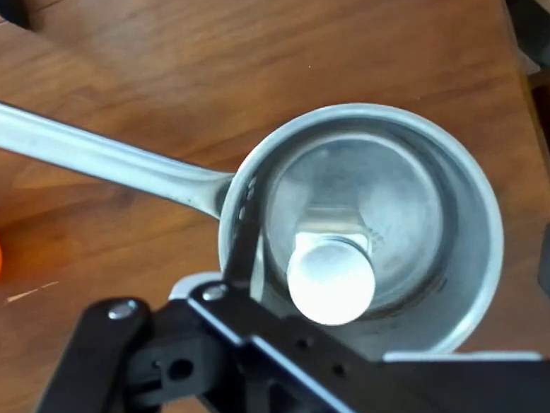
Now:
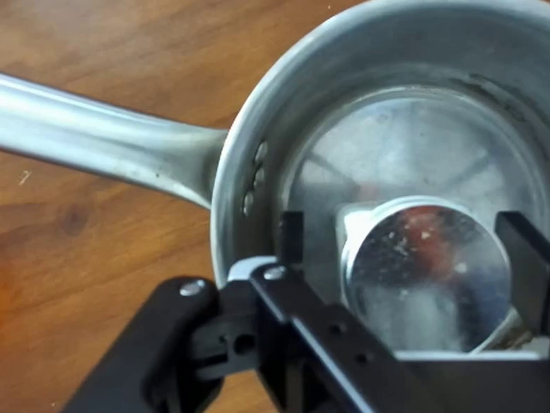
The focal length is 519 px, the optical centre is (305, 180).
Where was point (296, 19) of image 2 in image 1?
[286, 73]
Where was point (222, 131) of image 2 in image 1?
[229, 175]
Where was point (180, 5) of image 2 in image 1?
[205, 55]
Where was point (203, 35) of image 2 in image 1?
[219, 78]
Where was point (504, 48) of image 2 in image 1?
[408, 132]
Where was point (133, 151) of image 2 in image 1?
[175, 183]
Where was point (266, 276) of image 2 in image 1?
on the gripper
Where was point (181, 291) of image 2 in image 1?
on the gripper
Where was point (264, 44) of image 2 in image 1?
[262, 89]
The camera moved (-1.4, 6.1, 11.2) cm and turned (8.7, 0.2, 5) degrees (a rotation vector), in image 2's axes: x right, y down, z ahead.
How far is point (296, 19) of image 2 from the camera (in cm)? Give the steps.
In image 1: (286, 73)
Lens distortion: small
With the camera's turn undone = (286, 73) rotated by (-8.7, -0.2, -5) degrees = (279, 155)
Parallax in y = 155 - 19 = 136 px
Pixels from centre = 155 - 180 = -25 px
Depth = (focal length * move down - pixels from centre * move ahead) / parallax = (519 * 6.1 - (-25) * 11.2) / 136 = (3165.9 - (-280)) / 136 = 3445.9 / 136 = 25.3 cm
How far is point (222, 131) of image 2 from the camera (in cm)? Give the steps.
In image 1: (229, 175)
Lens distortion: small
With the camera's turn undone = (229, 175) rotated by (-8.7, -0.2, -5) degrees = (230, 261)
Parallax in y = 261 - 131 = 130 px
Pixels from centre = 261 - 180 = 81 px
Depth = (focal length * move down - pixels from centre * move ahead) / parallax = (519 * 6.1 - 81 * 11.2) / 130 = (3165.9 - 907.2) / 130 = 2258.7 / 130 = 17.4 cm
